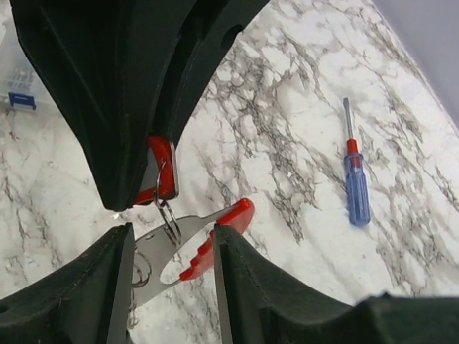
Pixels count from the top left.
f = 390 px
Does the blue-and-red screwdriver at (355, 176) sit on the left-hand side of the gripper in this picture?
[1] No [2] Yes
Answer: [1]
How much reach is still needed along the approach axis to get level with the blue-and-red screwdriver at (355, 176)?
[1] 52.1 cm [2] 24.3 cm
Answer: [2]
